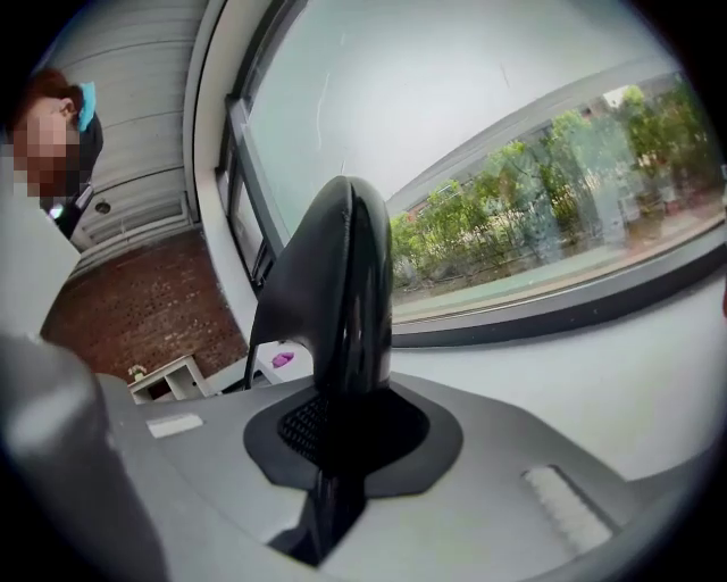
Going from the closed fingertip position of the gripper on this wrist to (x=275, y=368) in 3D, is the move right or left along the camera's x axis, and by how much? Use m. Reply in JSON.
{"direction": "left", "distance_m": 0.496}

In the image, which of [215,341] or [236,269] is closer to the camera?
[236,269]

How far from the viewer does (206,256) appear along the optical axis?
2035mm

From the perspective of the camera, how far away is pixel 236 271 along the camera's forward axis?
1.429m

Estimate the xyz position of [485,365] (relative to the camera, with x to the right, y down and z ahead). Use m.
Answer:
(0.256, 0.163, 0.292)

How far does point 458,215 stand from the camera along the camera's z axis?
1.178ft

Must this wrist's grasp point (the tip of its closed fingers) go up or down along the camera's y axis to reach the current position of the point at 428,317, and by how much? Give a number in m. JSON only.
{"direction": "down", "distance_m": 0.043}

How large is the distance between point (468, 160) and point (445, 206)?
115 mm

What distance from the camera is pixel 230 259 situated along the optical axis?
1406mm

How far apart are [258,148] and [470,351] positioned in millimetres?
1431

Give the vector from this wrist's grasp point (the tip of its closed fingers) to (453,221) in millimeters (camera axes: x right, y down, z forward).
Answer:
(231, -213, 267)

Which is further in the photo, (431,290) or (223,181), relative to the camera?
(223,181)

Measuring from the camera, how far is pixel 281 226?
857mm

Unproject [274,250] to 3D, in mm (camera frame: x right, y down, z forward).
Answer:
(-442, -183, 807)

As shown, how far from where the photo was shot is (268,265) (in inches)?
43.95

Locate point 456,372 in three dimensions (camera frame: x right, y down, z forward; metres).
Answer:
(0.206, 0.187, 0.325)

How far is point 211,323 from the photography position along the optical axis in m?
1.919

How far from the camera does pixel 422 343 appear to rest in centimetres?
46.5

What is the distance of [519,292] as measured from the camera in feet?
1.021

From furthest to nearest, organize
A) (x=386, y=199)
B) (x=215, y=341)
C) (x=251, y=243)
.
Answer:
(x=215, y=341), (x=251, y=243), (x=386, y=199)

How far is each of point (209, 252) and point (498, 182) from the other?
316.1 centimetres

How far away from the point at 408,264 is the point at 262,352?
1.559 metres

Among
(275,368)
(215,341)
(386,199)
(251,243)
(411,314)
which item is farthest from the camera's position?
(215,341)

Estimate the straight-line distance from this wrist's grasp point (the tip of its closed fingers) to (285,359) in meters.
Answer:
0.985

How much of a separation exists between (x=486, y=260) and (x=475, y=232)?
0.249ft

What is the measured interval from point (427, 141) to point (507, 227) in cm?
26.5
